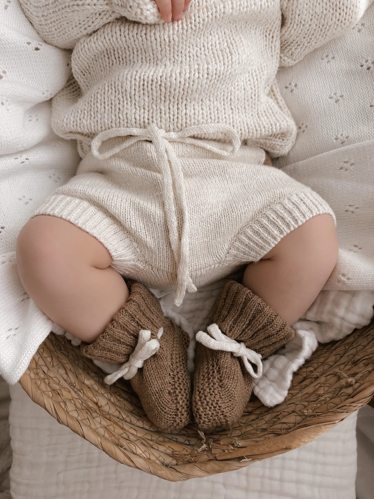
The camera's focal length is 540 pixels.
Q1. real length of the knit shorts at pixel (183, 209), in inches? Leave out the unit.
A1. 8.2

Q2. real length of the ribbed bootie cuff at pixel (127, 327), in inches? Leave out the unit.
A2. 2.4

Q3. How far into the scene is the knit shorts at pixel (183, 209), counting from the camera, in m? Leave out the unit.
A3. 0.370

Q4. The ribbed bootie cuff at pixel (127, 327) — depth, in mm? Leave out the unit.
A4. 377

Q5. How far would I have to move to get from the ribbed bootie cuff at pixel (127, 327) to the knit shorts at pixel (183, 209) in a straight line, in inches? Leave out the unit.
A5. 3.6

